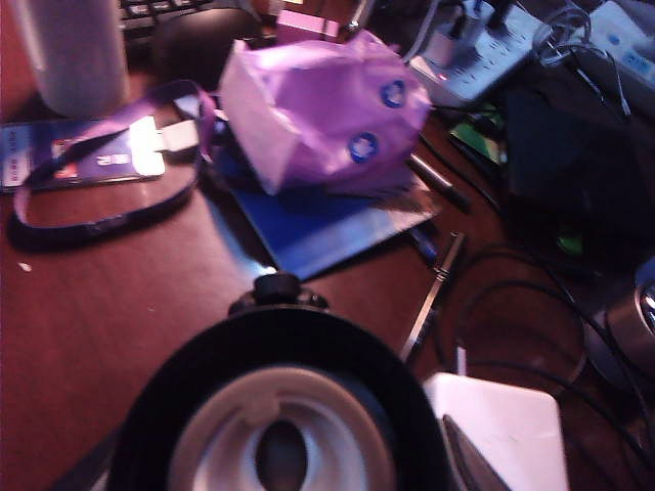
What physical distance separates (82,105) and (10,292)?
155mm

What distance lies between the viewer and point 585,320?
1.167ft

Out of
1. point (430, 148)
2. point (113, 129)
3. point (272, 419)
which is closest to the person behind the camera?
point (272, 419)

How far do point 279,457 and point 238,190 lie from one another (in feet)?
0.968

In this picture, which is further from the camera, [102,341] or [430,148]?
[430,148]

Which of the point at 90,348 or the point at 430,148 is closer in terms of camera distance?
the point at 90,348

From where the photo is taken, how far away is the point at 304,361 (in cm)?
9.4

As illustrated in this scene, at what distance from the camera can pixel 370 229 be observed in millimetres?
361

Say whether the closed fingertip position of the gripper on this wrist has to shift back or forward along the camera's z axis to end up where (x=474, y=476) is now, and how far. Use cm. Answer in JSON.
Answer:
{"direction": "back", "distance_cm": 2.0}

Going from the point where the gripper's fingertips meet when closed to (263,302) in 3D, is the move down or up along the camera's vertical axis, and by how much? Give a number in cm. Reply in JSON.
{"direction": "up", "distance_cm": 2.5}

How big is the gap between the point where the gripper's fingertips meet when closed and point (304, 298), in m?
0.026

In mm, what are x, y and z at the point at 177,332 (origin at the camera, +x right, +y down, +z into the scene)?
(-98, 56, 292)

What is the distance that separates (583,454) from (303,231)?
0.242m

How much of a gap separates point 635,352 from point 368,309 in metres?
0.179

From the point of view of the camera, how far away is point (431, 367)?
0.317 meters

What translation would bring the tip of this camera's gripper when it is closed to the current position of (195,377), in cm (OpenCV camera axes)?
(-1.7, -1.2, -0.7)

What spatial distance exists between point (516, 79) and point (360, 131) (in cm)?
28.8

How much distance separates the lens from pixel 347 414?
0.086m

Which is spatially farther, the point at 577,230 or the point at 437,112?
the point at 437,112

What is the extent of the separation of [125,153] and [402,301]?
23.7 cm

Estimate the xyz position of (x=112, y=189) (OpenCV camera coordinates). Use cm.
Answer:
(-16.1, -4.0, 34.1)

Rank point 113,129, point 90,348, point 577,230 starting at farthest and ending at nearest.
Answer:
point 577,230 > point 113,129 > point 90,348

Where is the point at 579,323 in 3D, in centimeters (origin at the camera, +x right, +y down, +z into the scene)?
(19.4, 6.3, 36.8)

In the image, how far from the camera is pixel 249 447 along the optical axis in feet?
0.276

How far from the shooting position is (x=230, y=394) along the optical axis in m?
0.086

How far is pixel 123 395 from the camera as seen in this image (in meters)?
0.265

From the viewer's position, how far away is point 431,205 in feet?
1.256
